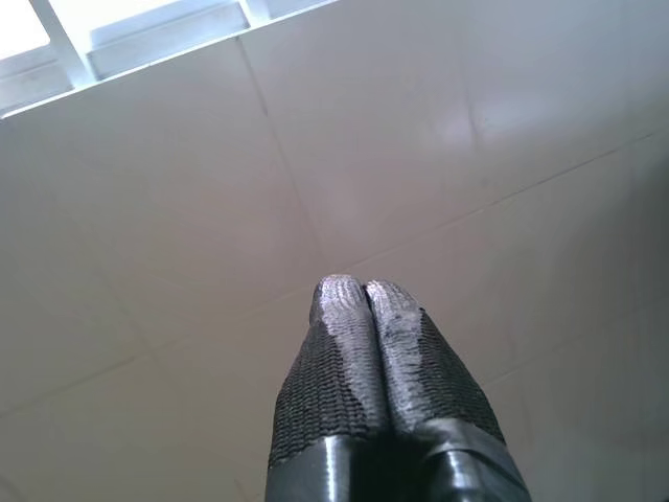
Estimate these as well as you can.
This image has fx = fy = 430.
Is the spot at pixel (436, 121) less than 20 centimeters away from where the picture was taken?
Nope.
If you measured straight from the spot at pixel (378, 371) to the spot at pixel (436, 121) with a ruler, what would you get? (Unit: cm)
Roughly 37.6 centimeters.
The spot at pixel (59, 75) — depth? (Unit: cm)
Roughly 37.7 centimeters.
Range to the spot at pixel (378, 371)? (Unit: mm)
Roughly 64 millimeters.
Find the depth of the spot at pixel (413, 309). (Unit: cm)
Roughly 7.5 centimeters.
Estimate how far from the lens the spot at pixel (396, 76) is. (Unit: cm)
Roughly 37.9 centimeters.
